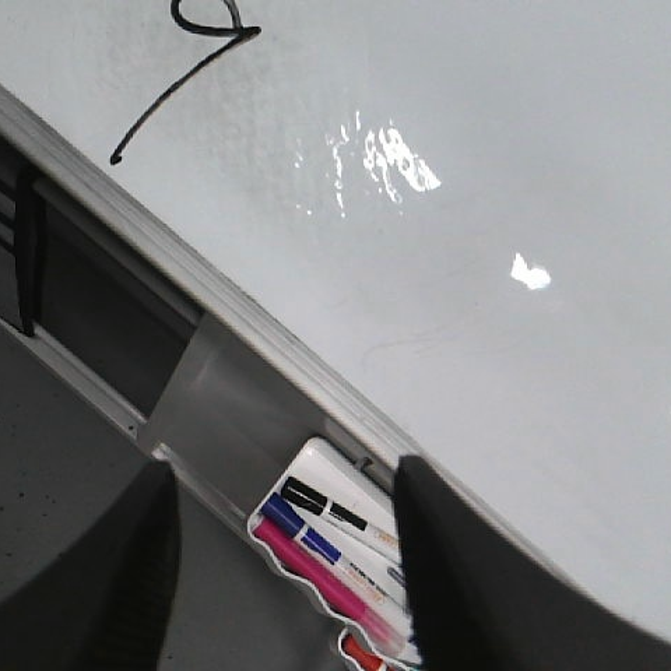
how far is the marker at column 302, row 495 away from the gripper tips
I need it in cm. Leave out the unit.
36.7

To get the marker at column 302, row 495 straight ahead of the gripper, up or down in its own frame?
down

